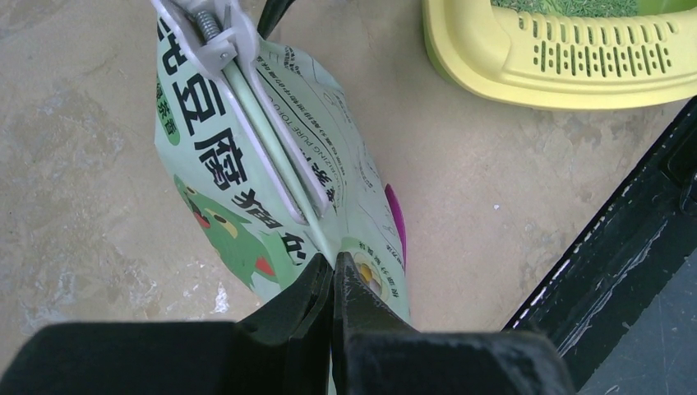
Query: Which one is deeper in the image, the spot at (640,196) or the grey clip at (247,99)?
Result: Looks like the spot at (640,196).
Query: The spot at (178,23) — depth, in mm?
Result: It's 119mm away.
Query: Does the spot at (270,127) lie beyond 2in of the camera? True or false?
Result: true
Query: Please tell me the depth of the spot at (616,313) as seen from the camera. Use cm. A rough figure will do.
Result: Approximately 39cm.
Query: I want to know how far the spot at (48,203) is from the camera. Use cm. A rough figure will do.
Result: Estimated at 31cm.
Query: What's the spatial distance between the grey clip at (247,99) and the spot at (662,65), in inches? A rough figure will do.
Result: The distance is about 13in.
